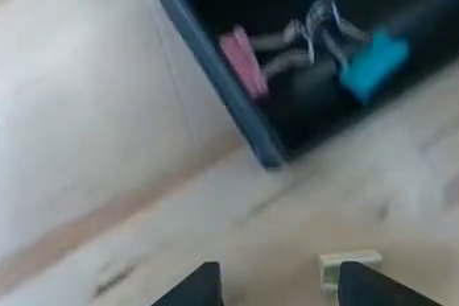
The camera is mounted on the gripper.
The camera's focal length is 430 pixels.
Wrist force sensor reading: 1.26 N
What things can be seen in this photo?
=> A dark tray with a pink and a blue binder clip in it, a small pale object, a wooden surface and two black gripper fingers.
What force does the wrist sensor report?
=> 1.26 N
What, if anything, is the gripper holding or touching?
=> It doesn't appear to be holding anything.
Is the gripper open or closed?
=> It is open.
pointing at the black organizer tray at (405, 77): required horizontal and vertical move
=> 2.9 centimetres to the right and 5.0 centimetres up
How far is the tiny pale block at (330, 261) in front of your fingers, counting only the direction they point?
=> 0.5 centimetres
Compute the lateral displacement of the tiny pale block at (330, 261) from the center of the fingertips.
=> 1.1 centimetres to the right
